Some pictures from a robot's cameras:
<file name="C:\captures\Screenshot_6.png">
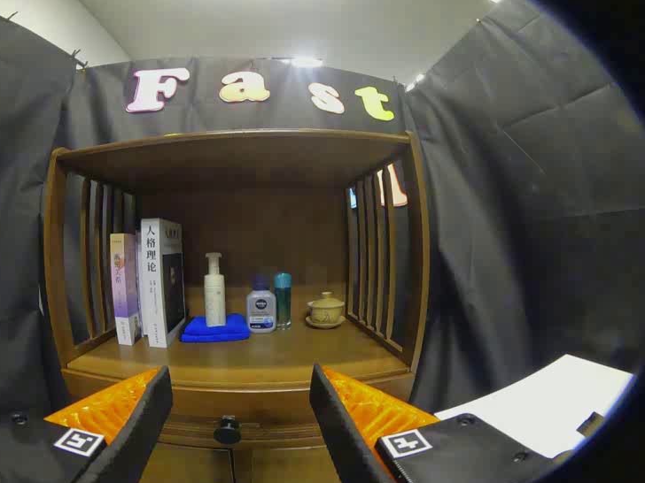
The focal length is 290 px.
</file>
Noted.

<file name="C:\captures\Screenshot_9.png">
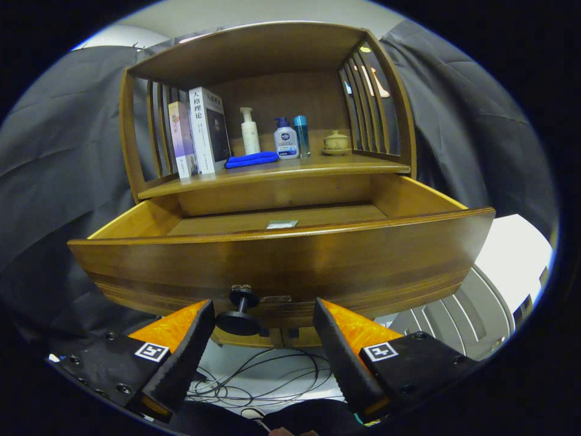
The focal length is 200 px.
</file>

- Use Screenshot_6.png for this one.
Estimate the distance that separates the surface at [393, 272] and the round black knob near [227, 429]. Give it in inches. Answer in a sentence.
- The vector from the surface at [393, 272] to the round black knob near [227, 429] has a length of 15.0 in.
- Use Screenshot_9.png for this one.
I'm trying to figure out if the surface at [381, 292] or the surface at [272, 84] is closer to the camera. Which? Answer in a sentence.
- Comparing how far the surface at [381, 292] and the surface at [272, 84] are from the camera, the nearer is the surface at [381, 292].
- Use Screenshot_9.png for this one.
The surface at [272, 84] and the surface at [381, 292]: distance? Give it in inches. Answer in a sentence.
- Measured point to point, the surface at [272, 84] and the surface at [381, 292] are 28.0 in apart.
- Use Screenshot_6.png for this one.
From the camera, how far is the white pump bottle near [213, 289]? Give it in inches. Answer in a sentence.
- The camera's distance to the white pump bottle near [213, 289] comes out to 22.0 in.
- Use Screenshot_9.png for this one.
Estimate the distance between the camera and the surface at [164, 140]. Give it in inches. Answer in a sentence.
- By my estimate, the surface at [164, 140] is 16.2 in from the camera.
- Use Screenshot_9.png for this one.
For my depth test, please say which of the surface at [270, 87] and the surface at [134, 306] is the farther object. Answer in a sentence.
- Between the surface at [270, 87] and the surface at [134, 306], the more distant from the lens is the surface at [270, 87].
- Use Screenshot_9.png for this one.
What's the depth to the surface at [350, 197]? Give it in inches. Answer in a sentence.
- Relative to the camera, the surface at [350, 197] sits at a depth of 18.5 in.
